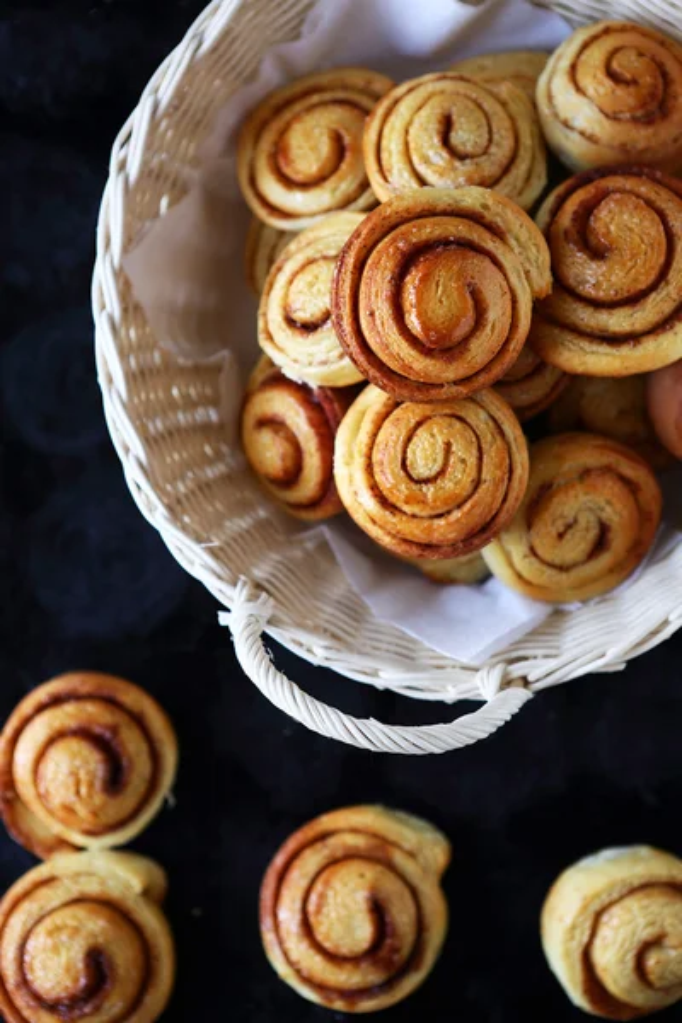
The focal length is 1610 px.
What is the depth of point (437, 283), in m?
0.517
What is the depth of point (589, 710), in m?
0.670
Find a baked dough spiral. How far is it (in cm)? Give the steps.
Pixel: (439, 292)
Endpoints: (362, 374), (517, 207)
Apparent span = √((517 − 362)² + (374 − 207)²) = 228 px
Physical span ≈ 7.4 cm
Depth = focal length × physical span ÷ apparent span = 1610 × 7.4 ÷ 228 = 52.3 cm
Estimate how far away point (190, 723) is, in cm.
68.4
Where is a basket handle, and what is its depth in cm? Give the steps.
Pixel: (352, 727)
Endpoints: (219, 618), (491, 734)
Apparent span = √((491 − 219)² + (734 − 618)²) = 296 px
Physical span ≈ 9.9 cm
Depth = focal length × physical span ÷ apparent span = 1610 × 9.9 ÷ 296 = 53.8 cm
